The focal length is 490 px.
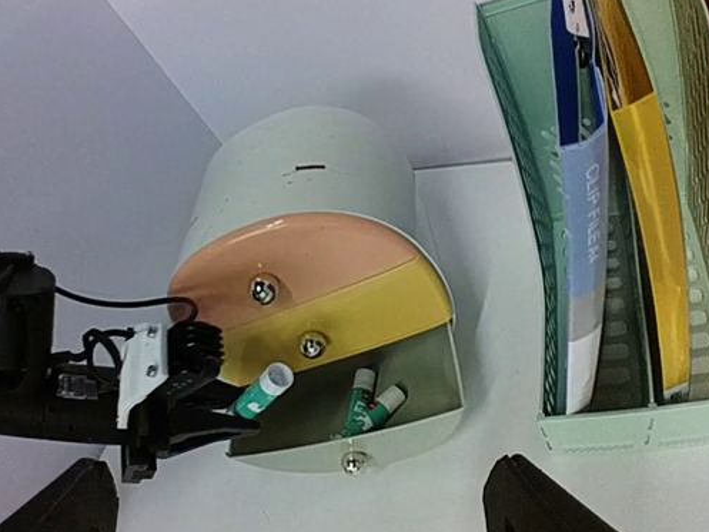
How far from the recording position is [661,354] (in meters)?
0.255

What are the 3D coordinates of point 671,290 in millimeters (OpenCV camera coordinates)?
(158, 14, 210)

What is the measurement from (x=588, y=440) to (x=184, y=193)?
0.695m

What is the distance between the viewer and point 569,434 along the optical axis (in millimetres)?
334

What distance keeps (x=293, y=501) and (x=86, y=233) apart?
46.5 cm

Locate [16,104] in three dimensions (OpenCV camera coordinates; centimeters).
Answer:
(-45.3, -21.6, 52.5)

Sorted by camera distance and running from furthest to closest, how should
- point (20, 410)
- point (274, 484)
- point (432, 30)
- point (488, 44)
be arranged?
point (432, 30)
point (274, 484)
point (488, 44)
point (20, 410)

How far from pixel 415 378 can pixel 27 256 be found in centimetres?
34.9

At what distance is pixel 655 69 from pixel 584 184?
0.288 metres

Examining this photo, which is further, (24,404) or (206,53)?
(206,53)

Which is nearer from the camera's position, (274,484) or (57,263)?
(274,484)

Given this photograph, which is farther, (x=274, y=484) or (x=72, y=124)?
(x=72, y=124)

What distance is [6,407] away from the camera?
25.5 cm

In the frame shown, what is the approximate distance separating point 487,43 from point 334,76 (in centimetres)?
34.1

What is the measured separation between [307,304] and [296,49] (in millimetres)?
406

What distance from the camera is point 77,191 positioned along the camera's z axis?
61.6 cm

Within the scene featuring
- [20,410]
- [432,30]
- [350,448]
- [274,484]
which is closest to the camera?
[20,410]

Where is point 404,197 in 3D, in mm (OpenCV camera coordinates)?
(41, -55, 392)

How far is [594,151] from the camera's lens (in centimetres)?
15.3

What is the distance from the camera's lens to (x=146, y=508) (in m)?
0.525

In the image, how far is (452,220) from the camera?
2.006ft

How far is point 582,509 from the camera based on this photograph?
7.4 centimetres

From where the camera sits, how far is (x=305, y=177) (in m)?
0.356
